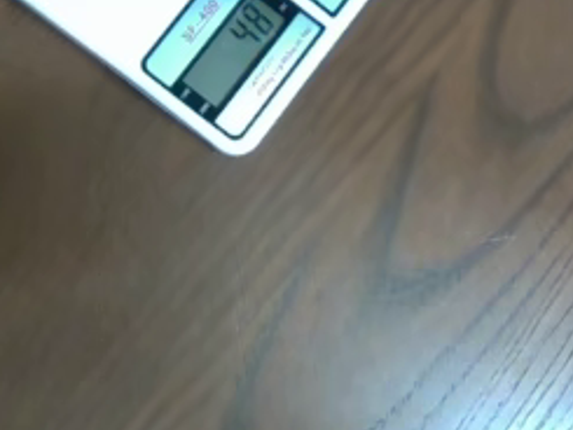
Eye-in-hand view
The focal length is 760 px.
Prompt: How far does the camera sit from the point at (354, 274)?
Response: 35.2cm

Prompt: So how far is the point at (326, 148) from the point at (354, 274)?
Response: 6.0cm

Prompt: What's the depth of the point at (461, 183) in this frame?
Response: 36.2cm

